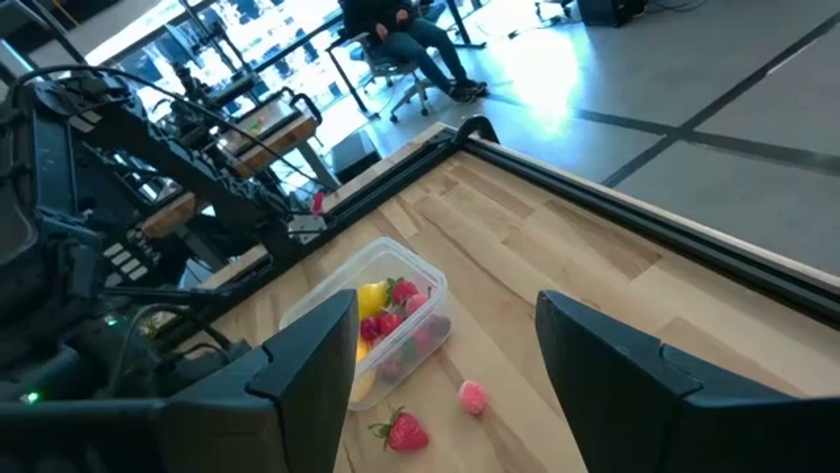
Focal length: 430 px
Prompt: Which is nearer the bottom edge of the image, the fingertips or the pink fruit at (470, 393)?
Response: the pink fruit at (470, 393)

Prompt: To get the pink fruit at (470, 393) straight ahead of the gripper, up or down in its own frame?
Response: down

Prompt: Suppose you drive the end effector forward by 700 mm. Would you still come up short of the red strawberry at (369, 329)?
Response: no

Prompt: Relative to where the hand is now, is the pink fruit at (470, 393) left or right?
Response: right

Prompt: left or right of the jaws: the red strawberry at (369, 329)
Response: left

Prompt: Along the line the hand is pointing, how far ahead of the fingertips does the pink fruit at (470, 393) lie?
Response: 20.0 cm

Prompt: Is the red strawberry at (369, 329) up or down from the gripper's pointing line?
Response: down

